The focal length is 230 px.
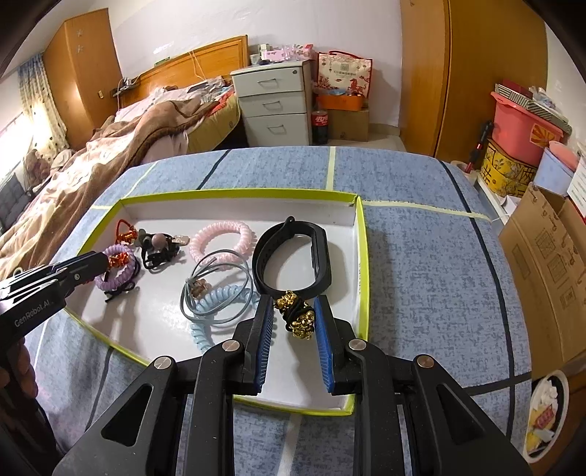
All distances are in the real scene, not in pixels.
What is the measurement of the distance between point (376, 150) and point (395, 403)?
0.289 m

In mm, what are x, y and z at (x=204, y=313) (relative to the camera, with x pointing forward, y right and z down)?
(140, -59, 46)

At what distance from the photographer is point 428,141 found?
0.785 meters

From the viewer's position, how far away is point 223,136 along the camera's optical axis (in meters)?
1.050

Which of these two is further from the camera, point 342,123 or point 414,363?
point 342,123

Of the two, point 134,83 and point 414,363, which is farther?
point 134,83

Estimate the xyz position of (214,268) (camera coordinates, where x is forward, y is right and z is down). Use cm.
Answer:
(15.8, -5.6, 1.7)

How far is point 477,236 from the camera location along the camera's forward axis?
0.526 feet

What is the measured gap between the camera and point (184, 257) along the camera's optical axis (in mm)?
181

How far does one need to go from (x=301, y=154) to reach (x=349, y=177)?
0.256ft

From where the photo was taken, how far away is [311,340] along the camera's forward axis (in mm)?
128

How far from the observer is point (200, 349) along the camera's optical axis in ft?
0.414

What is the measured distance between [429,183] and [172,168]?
359 mm

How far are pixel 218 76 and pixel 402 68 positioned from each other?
4.137ft

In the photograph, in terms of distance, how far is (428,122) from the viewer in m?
0.743

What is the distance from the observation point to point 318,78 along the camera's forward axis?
3.680 feet

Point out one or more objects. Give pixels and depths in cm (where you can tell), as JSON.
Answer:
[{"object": "gold-bead hair tie", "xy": [299, 317]}, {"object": "lime tray wall", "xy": [363, 263], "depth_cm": 12.8}, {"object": "blue coil tie", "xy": [216, 304]}]

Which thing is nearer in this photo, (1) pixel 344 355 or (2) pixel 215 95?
(1) pixel 344 355
